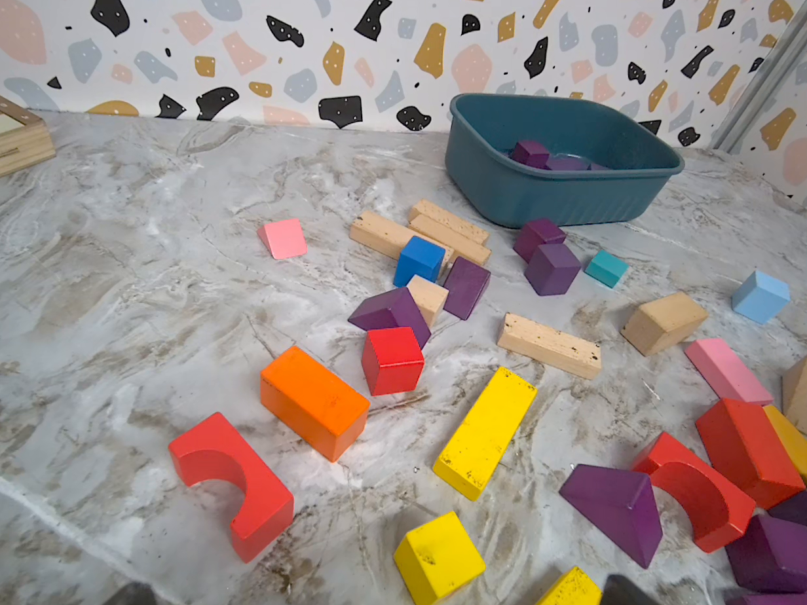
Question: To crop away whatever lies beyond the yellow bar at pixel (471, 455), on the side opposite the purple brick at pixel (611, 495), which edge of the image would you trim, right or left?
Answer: Left.

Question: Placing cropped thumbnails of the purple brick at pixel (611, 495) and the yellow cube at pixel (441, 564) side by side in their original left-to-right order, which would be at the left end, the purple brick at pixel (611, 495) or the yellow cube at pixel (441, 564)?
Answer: The yellow cube.

